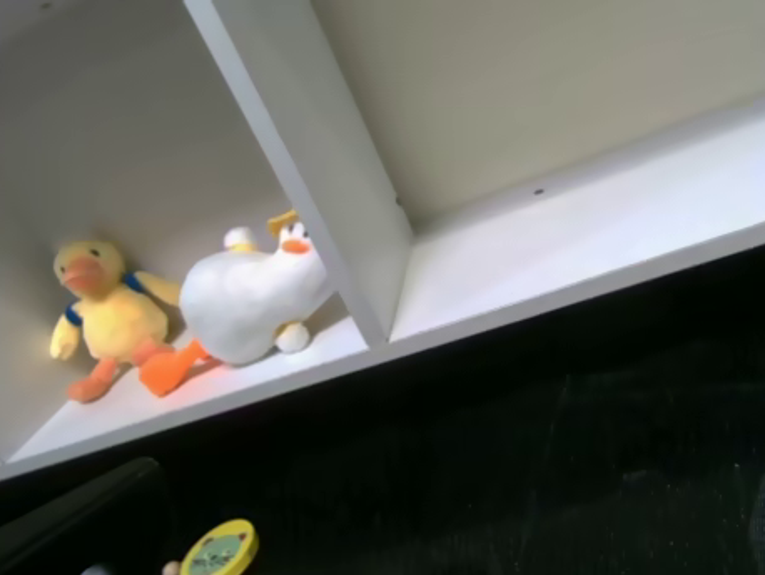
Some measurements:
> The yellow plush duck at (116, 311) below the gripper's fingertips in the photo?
no
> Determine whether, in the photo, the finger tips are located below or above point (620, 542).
above
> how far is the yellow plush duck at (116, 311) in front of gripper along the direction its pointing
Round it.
31 cm
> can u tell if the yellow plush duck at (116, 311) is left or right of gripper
left
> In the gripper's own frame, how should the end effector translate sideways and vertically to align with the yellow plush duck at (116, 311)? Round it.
26 cm left / 14 cm down
